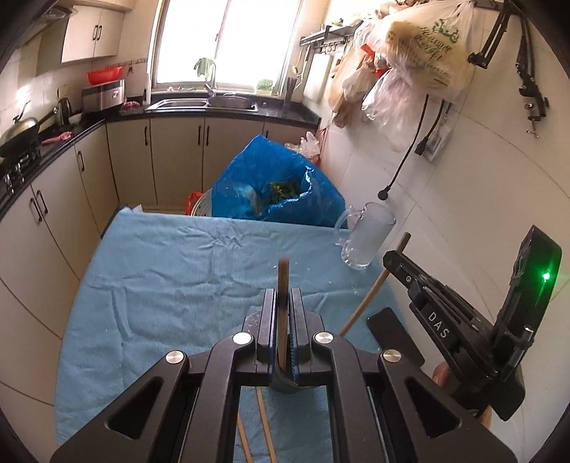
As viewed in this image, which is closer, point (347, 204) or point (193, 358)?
point (193, 358)

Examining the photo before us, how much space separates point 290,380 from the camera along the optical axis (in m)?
0.216

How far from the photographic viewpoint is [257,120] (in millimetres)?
1194

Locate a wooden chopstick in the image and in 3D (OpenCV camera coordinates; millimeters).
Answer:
(283, 285), at (0, 26, 119)

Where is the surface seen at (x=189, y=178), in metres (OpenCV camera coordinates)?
(-0.646, -0.413, 1.376)

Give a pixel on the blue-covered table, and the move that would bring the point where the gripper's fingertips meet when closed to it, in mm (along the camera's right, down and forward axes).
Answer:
(171, 271), offset (-222, 30, 263)

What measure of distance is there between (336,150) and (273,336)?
3.609 ft

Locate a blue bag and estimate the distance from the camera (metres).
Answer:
(278, 189), 0.817 metres

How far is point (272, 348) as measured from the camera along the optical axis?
0.248 feet

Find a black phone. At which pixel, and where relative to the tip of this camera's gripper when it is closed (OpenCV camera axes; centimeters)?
(392,335), offset (22.8, 16.7, 25.3)

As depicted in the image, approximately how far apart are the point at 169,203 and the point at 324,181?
1.239 meters

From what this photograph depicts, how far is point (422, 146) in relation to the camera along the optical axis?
47.9 centimetres

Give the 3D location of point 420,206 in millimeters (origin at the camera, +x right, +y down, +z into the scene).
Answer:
(390, -92, 527)

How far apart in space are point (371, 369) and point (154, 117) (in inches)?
58.75

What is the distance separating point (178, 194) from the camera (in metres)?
1.448

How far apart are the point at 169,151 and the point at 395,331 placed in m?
1.484

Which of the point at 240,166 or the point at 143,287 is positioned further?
the point at 240,166

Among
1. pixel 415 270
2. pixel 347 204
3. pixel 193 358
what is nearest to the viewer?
pixel 193 358

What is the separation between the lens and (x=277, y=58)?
1.359m

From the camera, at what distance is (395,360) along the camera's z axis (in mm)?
61

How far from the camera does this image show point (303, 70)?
1207 millimetres
